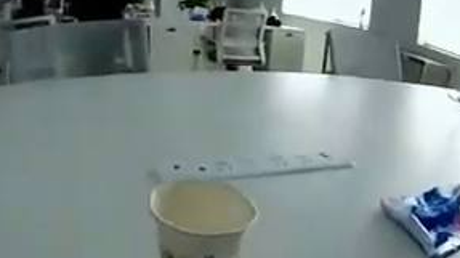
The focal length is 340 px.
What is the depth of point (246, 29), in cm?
308.4
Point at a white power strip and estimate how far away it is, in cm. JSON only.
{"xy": [316, 161], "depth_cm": 47.4}
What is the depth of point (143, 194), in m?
0.385
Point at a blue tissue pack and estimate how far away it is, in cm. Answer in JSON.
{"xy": [438, 217], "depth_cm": 31.3}
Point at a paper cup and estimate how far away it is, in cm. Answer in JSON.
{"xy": [202, 217], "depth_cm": 25.1}
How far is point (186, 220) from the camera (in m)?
0.252
